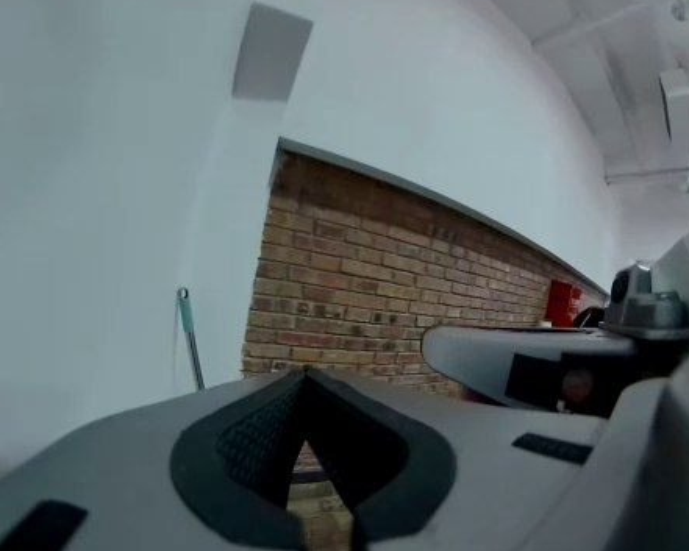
Given the small grey square panel @ column 271, row 49 and the spot at column 499, row 298, return the one closer to the camera. Answer in JSON.
Answer: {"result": "small grey square panel @ column 271, row 49"}
If you measured from the camera, would the spot at column 511, row 278 or the spot at column 325, row 124 be closer? Answer in JSON.
Answer: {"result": "spot at column 325, row 124"}
Distance, the spot at column 436, row 52 to the small grey square panel @ column 271, row 49 (mm)? A rough figure will do. Answer in JSON.
Answer: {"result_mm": 717}
Checking: how far is the spot at column 436, row 52 from my camera right now (mm)? A rough figure will do. Answer in JSON.
Answer: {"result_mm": 692}
What's the range from the camera to the spot at column 441, row 144 (mm)? A rough figure will do. Answer in JSON.
Answer: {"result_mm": 759}
Please tell me the depth of the spot at column 494, row 287 as seen from the camera. I need it in mm. A rough figure will do. Answer in JSON.
Answer: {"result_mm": 1257}
I'm wondering how far the spot at column 441, row 144 is from the spot at column 325, row 124. I need it in mm. A rough figure will do. Answer in JSON.
Answer: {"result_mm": 437}
